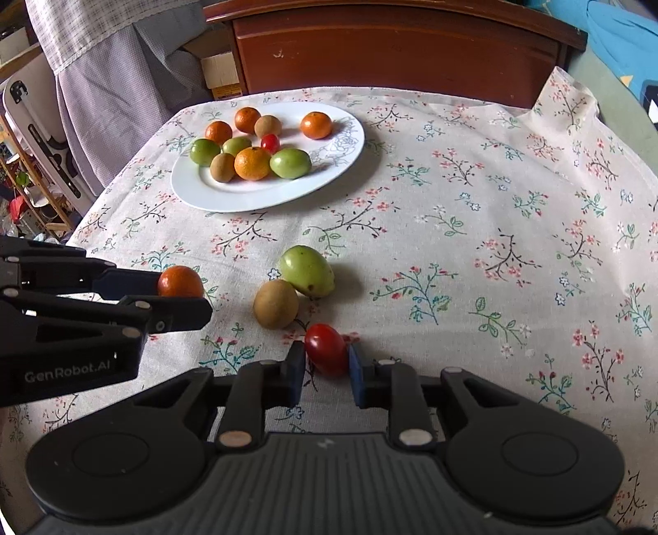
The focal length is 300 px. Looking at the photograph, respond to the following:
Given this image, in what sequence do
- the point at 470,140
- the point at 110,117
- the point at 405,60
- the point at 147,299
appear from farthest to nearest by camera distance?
the point at 110,117, the point at 405,60, the point at 470,140, the point at 147,299

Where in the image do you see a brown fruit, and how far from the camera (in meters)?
[275, 303], 0.175 meters

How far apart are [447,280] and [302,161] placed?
154mm

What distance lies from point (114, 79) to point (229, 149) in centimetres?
43.2

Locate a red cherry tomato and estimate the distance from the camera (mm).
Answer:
(325, 348), 144 mm

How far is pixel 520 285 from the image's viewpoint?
186 millimetres

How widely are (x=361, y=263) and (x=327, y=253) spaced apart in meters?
0.027

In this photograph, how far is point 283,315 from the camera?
0.578ft

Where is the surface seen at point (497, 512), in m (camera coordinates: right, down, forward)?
(0.029, 0.039, 0.034)

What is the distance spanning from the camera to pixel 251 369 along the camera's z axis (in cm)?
9.6

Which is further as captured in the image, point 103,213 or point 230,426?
point 103,213

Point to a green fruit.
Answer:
(308, 272)

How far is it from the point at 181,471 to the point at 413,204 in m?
0.243

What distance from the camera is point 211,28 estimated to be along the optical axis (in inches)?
20.48

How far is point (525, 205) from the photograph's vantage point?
23.4 centimetres

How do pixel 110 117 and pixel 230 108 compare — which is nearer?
pixel 230 108

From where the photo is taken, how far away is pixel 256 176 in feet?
0.863

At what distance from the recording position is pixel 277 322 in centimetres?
17.7

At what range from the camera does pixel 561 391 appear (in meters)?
0.140

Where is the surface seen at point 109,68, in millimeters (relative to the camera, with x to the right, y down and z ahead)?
(-426, -411, 384)
